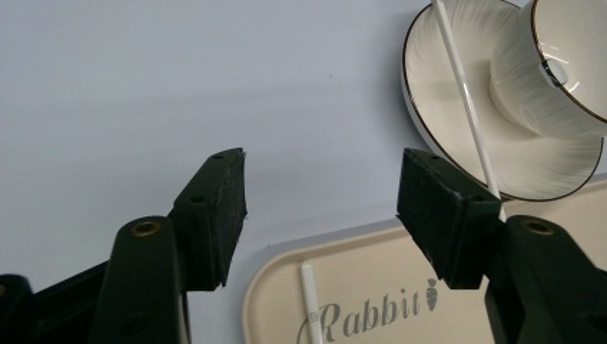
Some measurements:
depth of the surface at (507, 316)

Roughly 7cm

Distance from the surface at (530, 165) to the plate located at (443, 108)?

Roughly 9cm

Depth comparison between the plate located at (443, 108) and the surface at (166, 198): which is farther?

The plate located at (443, 108)

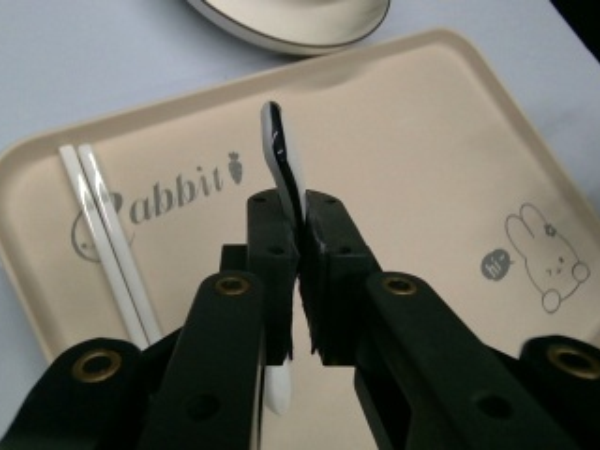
depth of the white ceramic spoon located at (285, 164)

Roughly 10cm

Distance from the white ceramic spoon located at (285, 164) to the tray located at (430, 141)?

Roughly 24cm

Depth comparison between the surface at (398, 259) and the white chopsticks located at (105, 233): which is farther?

The surface at (398, 259)

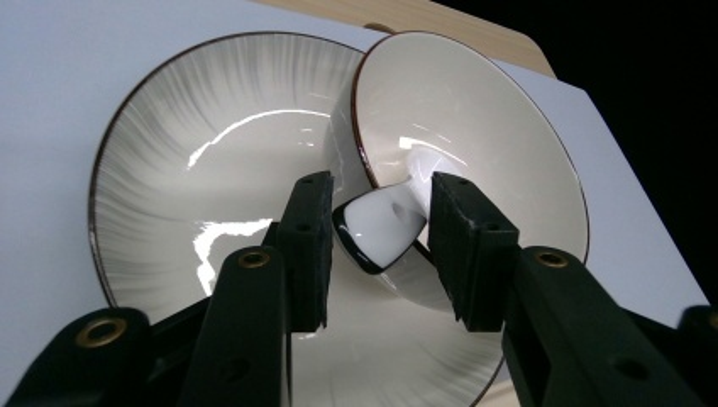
depth of the bowl located at (474, 143)

Roughly 18cm

Distance from the surface at (78, 282) to the bowl located at (474, 143)?

Roughly 17cm

Depth comparison between the surface at (143, 83) and the surface at (290, 139): which is farther?

The surface at (290, 139)

